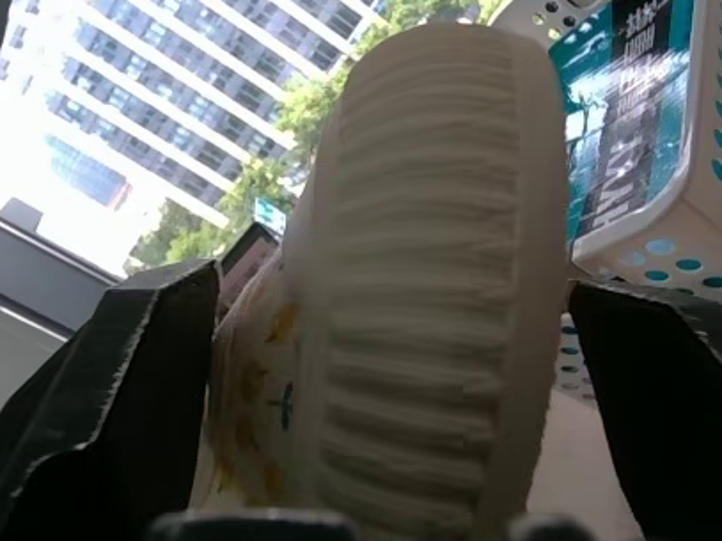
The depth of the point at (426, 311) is 6.8 centimeters.
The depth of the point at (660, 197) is 24.4 centimeters.
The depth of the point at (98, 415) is 6.0 centimeters.
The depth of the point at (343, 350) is 7.0 centimeters.
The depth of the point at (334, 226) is 7.5 centimeters.
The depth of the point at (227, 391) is 9.3 centimeters.
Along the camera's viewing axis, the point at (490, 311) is 6.8 centimeters out.
